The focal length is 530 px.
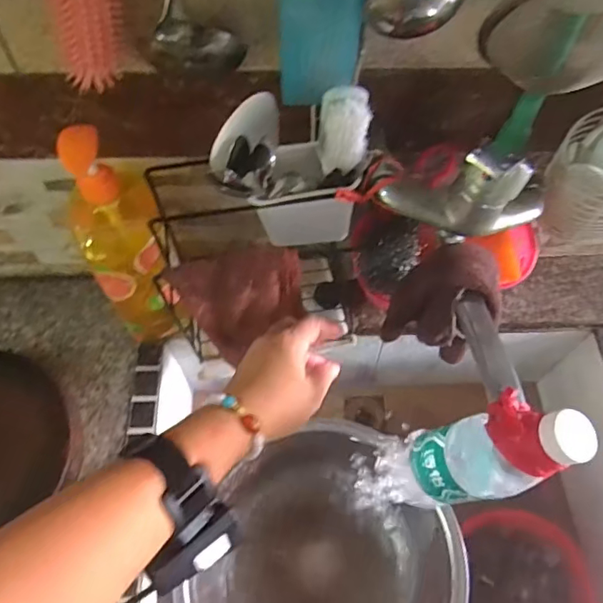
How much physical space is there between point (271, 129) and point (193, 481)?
276 millimetres

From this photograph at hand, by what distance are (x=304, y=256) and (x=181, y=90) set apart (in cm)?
28.7

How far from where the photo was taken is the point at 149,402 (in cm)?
66.0

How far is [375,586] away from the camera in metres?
0.737

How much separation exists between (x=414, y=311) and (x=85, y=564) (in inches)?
13.00

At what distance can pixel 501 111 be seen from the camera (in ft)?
1.703

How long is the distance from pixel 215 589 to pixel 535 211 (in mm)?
617

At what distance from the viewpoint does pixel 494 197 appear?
43.3cm

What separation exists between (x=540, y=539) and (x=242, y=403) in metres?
0.583

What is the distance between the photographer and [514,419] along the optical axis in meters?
0.342

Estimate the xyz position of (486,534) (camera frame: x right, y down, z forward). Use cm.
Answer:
(27.3, 34.3, 77.9)

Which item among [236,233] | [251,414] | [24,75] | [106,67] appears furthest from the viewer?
[236,233]

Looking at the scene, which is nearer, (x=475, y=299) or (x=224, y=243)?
(x=475, y=299)

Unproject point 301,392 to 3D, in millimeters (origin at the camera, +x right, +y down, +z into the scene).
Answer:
(0, 70, 407)

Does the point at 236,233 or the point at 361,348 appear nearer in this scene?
the point at 236,233

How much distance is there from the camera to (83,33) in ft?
1.283

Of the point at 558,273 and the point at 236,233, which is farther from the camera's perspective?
the point at 558,273

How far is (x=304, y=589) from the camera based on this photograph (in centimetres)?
74.7

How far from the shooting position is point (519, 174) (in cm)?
41.6

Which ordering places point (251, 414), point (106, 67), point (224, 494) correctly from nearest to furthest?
point (251, 414)
point (106, 67)
point (224, 494)

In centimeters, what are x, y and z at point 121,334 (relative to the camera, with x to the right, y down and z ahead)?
(-24.1, 4.4, 70.6)

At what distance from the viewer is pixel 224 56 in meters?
0.424

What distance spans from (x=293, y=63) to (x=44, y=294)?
1.690ft
